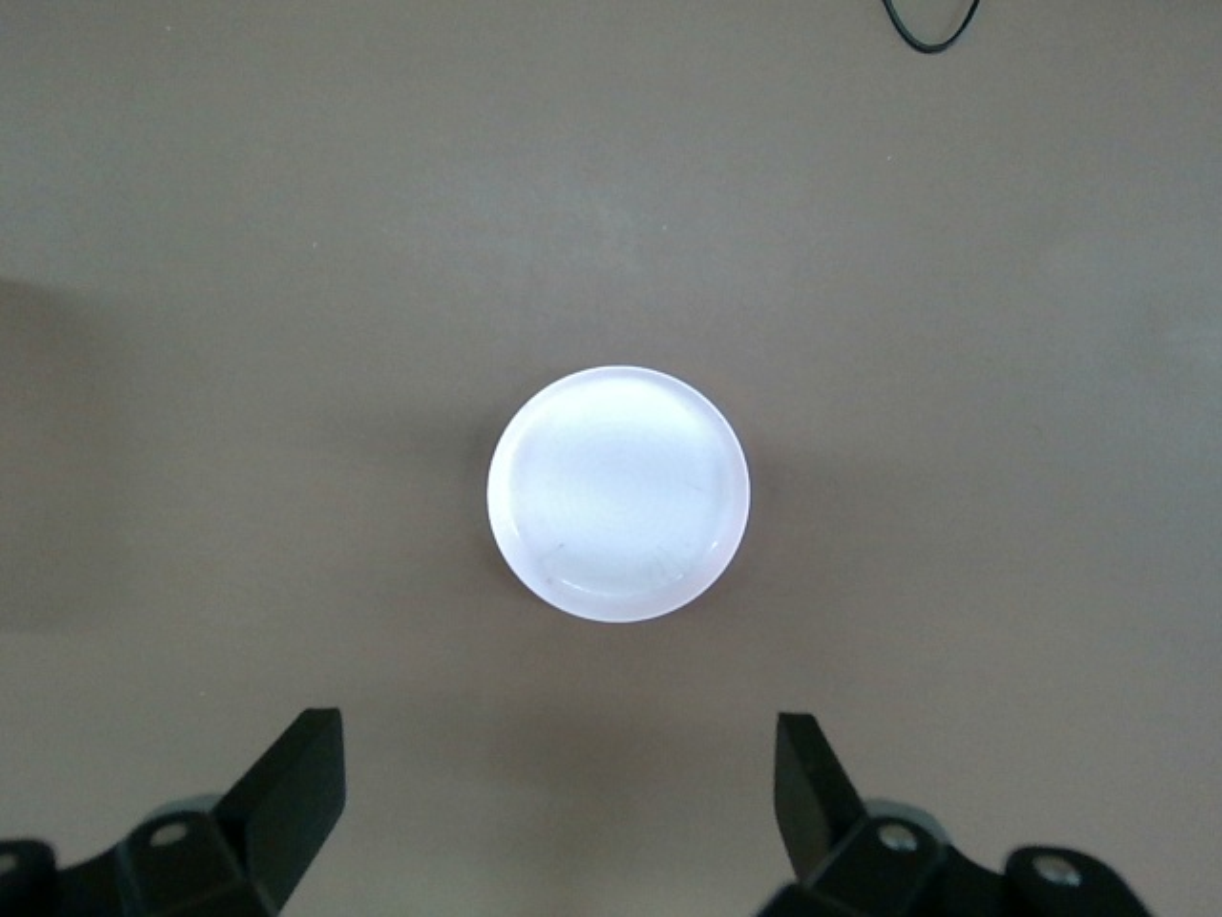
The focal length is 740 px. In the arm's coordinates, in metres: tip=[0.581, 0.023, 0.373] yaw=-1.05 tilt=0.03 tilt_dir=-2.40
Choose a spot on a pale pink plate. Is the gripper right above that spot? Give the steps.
Pale pink plate: at (617, 495)
Where the gripper would land: (592, 469)
Gap right in the picture ≈ 0.018 m
Gap up in the picture ≈ -0.019 m
Picture right, in the arm's axes = (cos(yaw), sin(yaw)) = (cos(-1.05), sin(-1.05)) = (0.498, -0.867)
Picture up, in the arm's axes = (-sin(yaw), cos(yaw)) = (0.867, 0.498)
Move = gap right × picture right + gap up × picture up = 0.018 × (0.498, -0.867) + (-0.019) × (0.867, 0.498) = (-0.008, -0.025) m
Target = tip + move = (0.581, 0.023) + (-0.008, -0.025) = (0.573, -0.002) m
Distance to move = √((-0.008)² + (-0.025)²) = 0.026 m
Lined up (within 0.02 m)? 0.026 ≥ 0.02, so no
